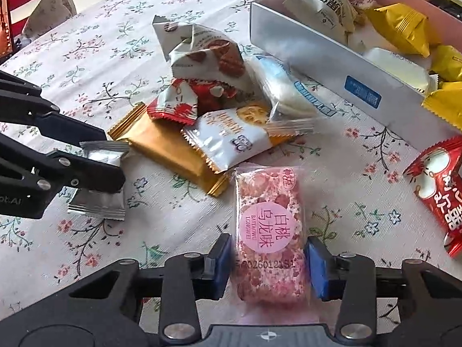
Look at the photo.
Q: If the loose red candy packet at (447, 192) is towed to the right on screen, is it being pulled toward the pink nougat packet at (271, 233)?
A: no
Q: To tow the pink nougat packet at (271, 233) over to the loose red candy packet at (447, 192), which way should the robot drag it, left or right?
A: right
